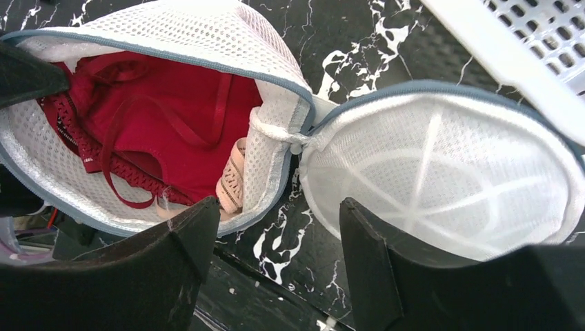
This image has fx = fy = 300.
Input: How far is the laundry bag at pixel [435, 148] from me, looking through this camera, in centimetres? No need to be exact.
Output: 15
Input: Sideways move to line up with the laundry bag at pixel [435, 148], please. (in centimetres) No need to be exact. Use signs: + is right.
Output: 8
Input: How far to go forward till I'm level with the red bra at pixel [149, 116], in centimetres? No need to be exact.
Output: 8
Input: What lateral offset do the fingertips have to make up to be aligned with the red bra at pixel [149, 116], in centimetres? No need to be exact. Positive means right.
Output: -9
